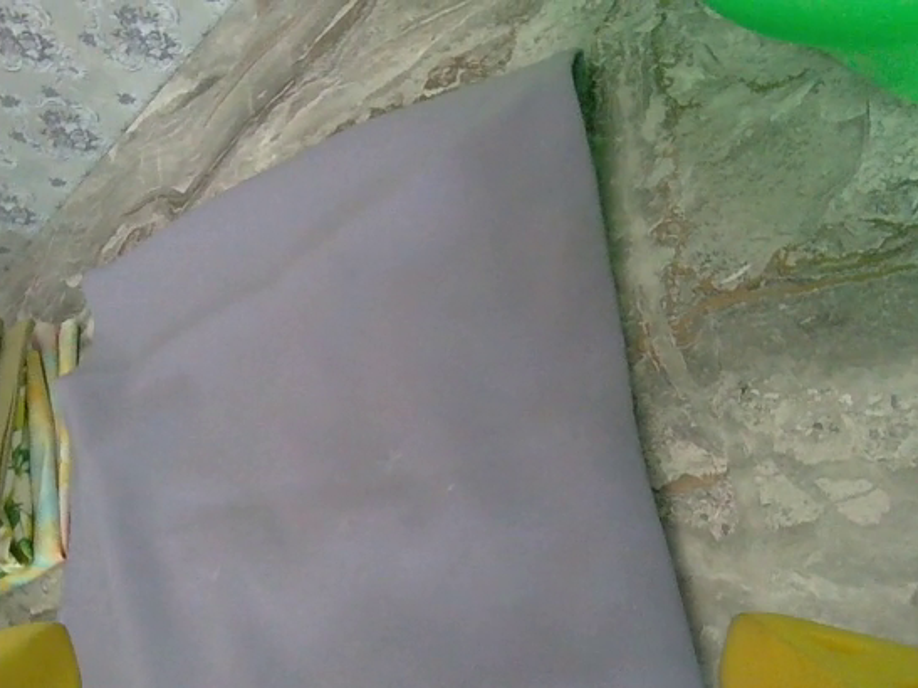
Query: would 0.3m of forward travel leave the gripper short of the lavender cloth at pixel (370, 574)
A. No
B. Yes
Result: A.
Query: How should I move, left or right, to get my gripper in line with the lavender cloth?
A. left
B. right
Result: A.
